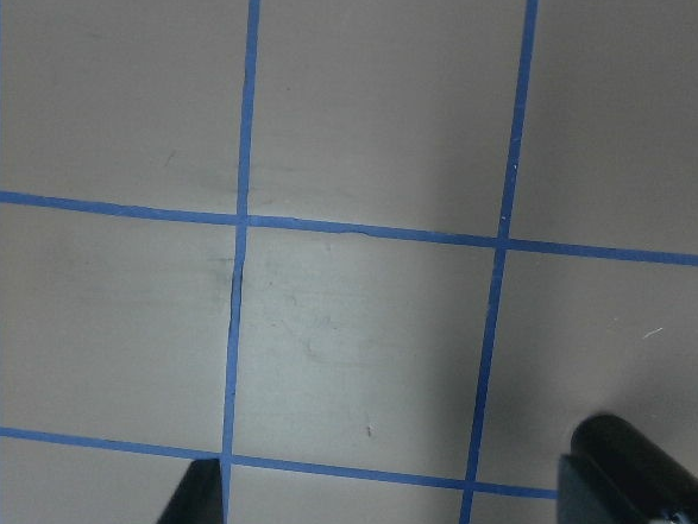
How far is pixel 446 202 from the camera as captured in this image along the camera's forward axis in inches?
19.73

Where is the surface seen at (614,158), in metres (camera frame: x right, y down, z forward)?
(0.235, -0.092, 0.489)

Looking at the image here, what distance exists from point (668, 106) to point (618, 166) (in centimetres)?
6.5

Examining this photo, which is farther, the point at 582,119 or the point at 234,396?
the point at 234,396

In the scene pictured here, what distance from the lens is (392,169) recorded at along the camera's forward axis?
19.68 inches

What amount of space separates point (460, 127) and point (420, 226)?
0.094 m

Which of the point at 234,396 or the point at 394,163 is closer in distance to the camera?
the point at 394,163

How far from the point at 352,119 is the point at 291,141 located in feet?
0.192

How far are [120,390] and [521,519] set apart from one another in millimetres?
414

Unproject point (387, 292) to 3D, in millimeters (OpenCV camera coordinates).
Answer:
(36, 29, 514)

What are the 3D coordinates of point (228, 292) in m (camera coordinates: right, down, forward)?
(-0.114, 0.029, 0.522)

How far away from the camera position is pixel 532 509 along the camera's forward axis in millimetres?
533

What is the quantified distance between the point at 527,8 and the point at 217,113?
287 mm

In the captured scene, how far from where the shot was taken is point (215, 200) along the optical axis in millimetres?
511

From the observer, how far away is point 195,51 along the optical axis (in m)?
0.495

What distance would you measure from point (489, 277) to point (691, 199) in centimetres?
18.9

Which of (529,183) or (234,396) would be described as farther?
(234,396)

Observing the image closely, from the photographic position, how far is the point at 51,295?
0.531 m

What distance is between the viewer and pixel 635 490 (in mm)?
404

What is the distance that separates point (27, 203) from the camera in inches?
20.50

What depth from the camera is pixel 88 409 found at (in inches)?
21.41
